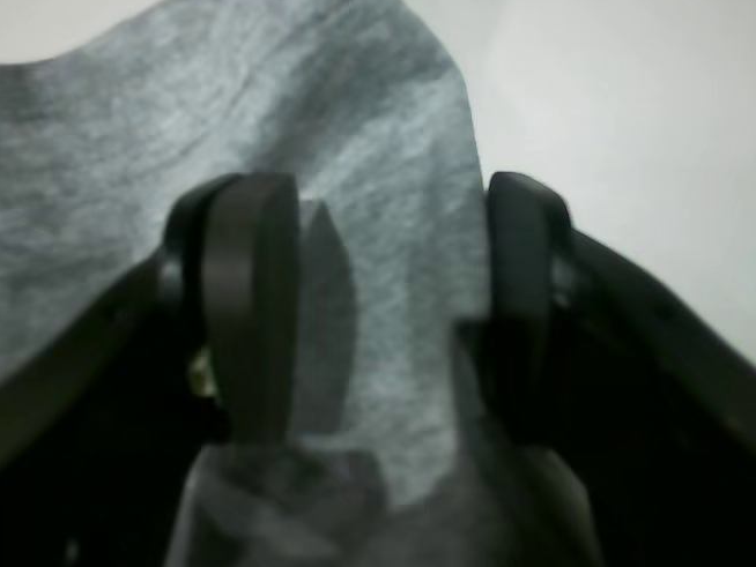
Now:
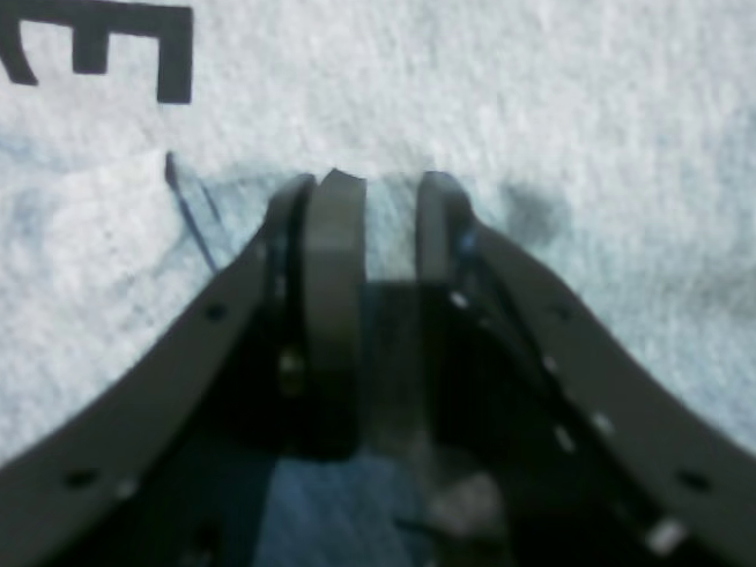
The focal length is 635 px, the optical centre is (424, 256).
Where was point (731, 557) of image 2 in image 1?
on the gripper
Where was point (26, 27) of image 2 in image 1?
out of view
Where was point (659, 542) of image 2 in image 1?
on the gripper
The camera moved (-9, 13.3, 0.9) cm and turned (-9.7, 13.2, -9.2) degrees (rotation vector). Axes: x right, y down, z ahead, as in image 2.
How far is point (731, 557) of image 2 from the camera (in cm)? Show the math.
Match in image 1: it moves with the camera, so can't triangulate
Estimated depth ≈ 4.8 cm
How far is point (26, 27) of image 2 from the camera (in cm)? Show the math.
Match in image 1: out of view, so can't triangulate
Estimated depth ≈ 11.2 cm
